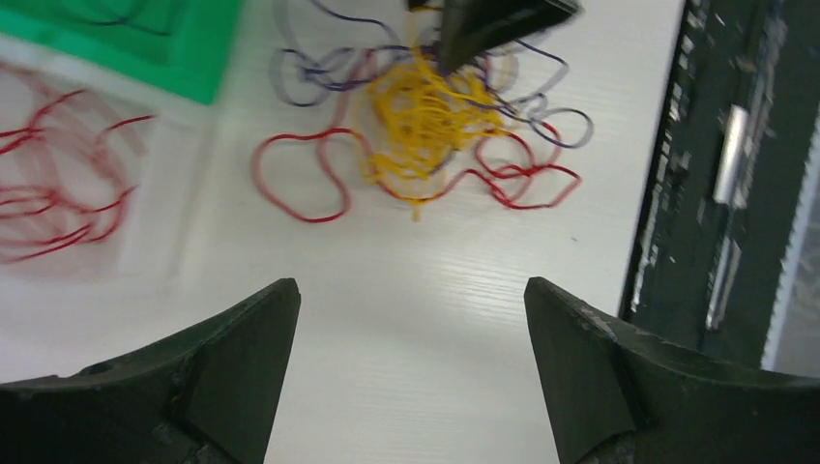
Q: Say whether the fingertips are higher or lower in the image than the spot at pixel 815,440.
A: Higher
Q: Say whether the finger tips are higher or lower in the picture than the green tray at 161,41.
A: Lower
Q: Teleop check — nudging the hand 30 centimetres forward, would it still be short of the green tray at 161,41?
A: No
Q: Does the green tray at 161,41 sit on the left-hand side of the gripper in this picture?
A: Yes
